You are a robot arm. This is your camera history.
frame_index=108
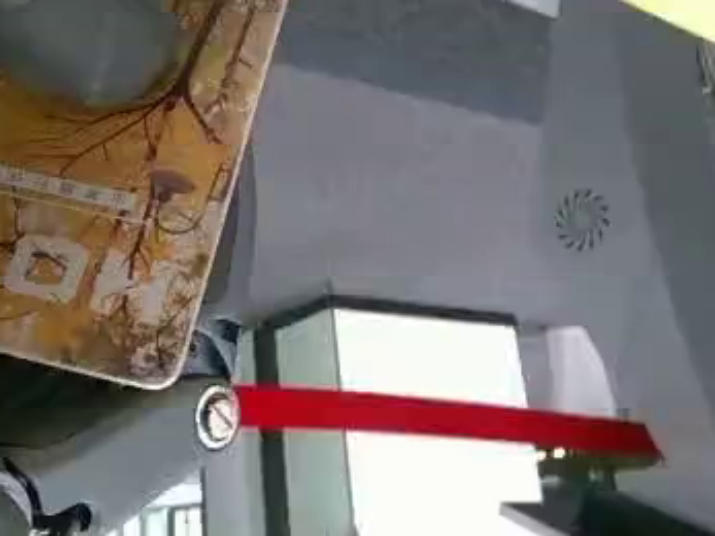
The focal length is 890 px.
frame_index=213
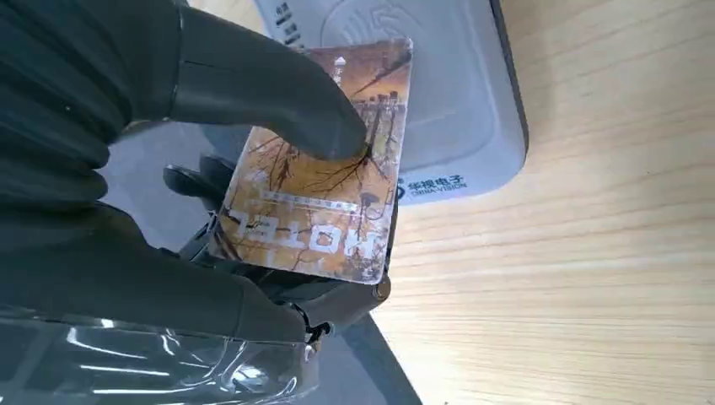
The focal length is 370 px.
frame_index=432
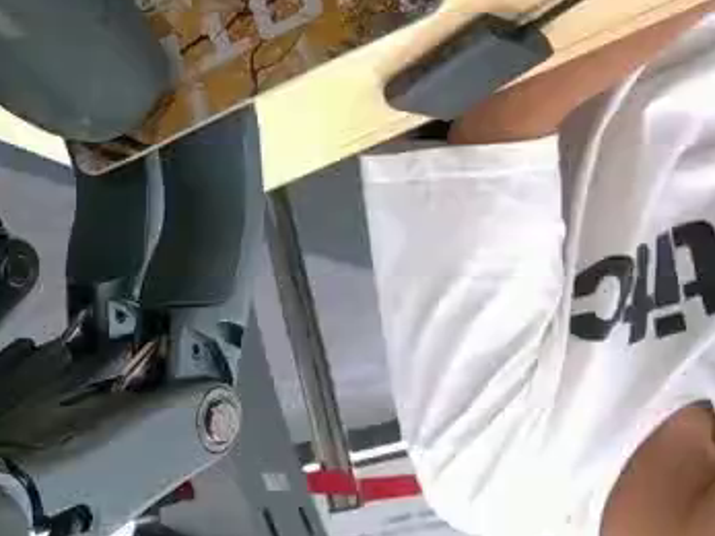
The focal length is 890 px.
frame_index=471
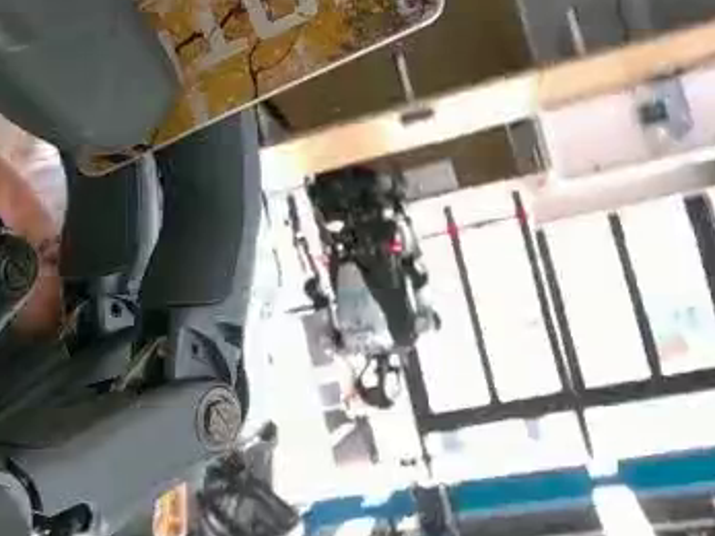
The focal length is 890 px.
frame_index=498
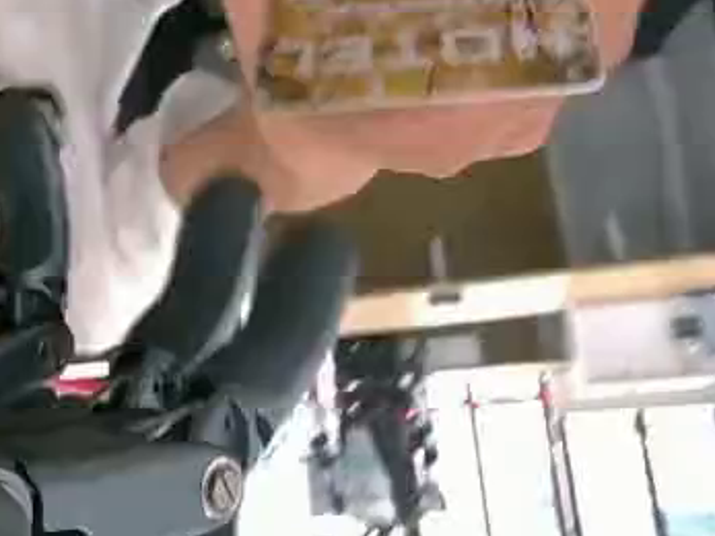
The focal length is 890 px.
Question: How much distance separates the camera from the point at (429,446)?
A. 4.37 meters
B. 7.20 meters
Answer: A.

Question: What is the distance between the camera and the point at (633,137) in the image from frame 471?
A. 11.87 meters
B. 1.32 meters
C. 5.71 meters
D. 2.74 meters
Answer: D.

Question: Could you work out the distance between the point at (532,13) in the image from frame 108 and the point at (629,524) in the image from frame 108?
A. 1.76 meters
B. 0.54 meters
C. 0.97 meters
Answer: C.

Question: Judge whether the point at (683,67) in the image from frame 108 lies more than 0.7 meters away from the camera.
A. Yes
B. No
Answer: A.

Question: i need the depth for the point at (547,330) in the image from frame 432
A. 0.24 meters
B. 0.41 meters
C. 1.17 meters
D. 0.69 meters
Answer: D.

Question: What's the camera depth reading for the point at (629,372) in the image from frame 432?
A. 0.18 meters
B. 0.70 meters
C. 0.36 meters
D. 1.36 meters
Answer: B.

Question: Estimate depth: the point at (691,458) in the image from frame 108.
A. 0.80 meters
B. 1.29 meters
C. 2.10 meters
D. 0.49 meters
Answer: B.

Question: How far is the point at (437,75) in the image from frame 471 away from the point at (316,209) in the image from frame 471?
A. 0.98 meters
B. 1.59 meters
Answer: B.

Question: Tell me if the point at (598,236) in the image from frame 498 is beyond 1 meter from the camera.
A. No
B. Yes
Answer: B.

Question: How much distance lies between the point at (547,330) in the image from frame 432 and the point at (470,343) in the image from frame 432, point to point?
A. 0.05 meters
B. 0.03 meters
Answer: A.

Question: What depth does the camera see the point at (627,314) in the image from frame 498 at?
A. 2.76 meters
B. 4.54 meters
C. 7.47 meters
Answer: A.

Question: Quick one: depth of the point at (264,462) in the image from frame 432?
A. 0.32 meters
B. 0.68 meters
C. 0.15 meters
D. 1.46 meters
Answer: D.

